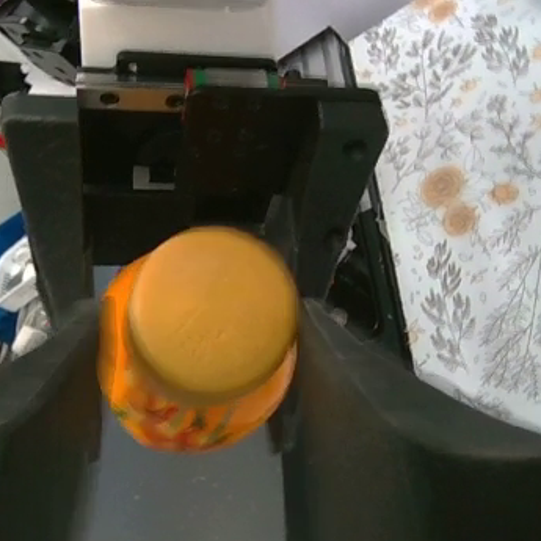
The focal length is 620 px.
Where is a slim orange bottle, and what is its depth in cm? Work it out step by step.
Position in the image: (196, 366)
Edges: (198, 229), (198, 450)
Size in the image = 450 − 229 = 221 px
Actual size ≈ 5.2 cm
Distance from the camera = focal length × actual size ÷ size in the image = 620 × 5.2 ÷ 221 = 14.6 cm
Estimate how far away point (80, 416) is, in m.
0.109
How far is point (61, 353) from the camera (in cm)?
10.5
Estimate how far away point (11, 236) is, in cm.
194.4
